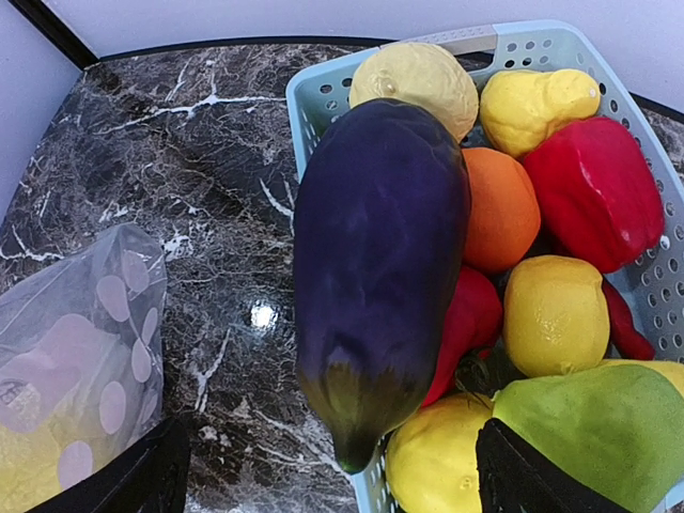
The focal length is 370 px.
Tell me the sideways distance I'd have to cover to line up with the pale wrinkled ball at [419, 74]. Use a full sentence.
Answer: Lining my fingers up with the pale wrinkled ball at [419, 74] takes a sideways move of 0.04 metres right.
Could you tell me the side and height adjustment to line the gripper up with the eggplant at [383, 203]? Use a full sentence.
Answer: To line the gripper up with the eggplant at [383, 203], it should move 0.02 metres right and 0.05 metres up.
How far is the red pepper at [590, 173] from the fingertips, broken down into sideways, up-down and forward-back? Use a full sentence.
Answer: From the current fingertip position, the red pepper at [590, 173] is reached by moving 0.13 metres right, 0.06 metres up and 0.10 metres forward.
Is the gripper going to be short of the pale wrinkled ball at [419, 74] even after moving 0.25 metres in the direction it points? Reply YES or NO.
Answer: NO
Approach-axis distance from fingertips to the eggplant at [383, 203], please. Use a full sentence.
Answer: The approach-axis offset between the TCP and the eggplant at [383, 203] is 0.05 metres.
